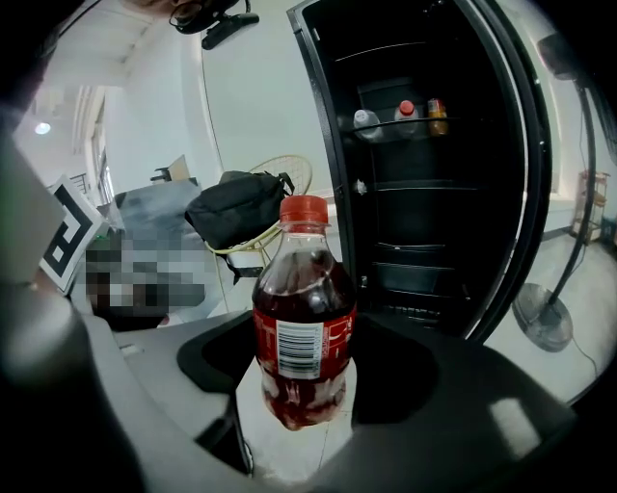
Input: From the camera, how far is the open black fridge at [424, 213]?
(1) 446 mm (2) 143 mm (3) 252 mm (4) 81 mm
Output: (1)
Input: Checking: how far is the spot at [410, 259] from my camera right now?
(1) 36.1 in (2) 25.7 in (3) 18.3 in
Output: (3)
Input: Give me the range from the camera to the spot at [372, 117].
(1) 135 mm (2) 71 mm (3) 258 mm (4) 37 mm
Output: (3)
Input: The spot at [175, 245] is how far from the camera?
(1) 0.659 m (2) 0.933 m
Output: (1)
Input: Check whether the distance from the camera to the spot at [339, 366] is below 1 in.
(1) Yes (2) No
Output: (2)
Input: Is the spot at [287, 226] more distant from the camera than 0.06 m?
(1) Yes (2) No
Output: (1)
